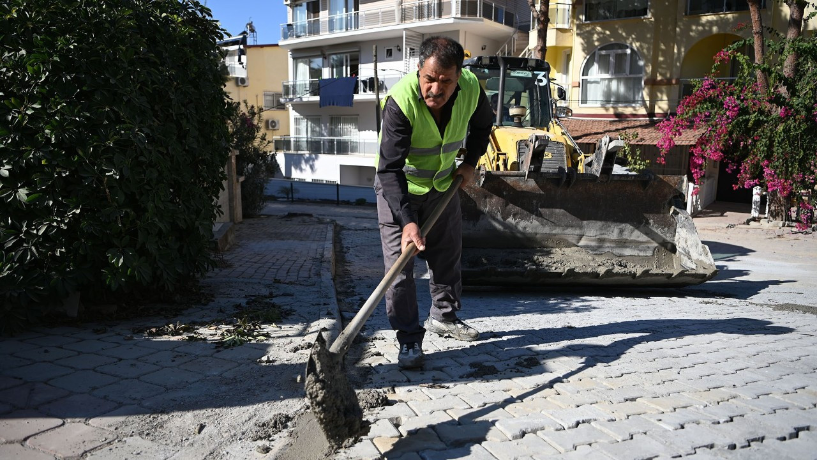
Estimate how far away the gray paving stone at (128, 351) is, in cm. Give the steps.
Edges: (101, 351), (156, 351)
Actual size: about 34.8 cm
Apparent size = 156 - 101 = 55 px
Focal length: about 580 px
Depth = focal length * actual size / apparent size = 580 * 34.8 / 55 = 367.0 cm
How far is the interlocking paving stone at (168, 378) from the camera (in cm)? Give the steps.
Edges: (140, 377), (203, 377)
Actual size: about 36.8 cm
Apparent size = 203 - 140 = 63 px
Depth = focal length * actual size / apparent size = 580 * 36.8 / 63 = 338.8 cm
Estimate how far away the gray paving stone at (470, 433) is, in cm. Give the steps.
Edges: (438, 436), (500, 432)
Actual size: about 29.6 cm
Apparent size = sqrt((500 - 438)^2 + (436 - 432)^2) = 62 px
Depth = focal length * actual size / apparent size = 580 * 29.6 / 62 = 276.9 cm
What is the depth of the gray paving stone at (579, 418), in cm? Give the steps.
Edges: (544, 412), (614, 418)
Actual size: about 35.4 cm
Apparent size = sqrt((614 - 544)^2 + (418 - 412)^2) = 70 px
Depth = focal length * actual size / apparent size = 580 * 35.4 / 70 = 293.3 cm
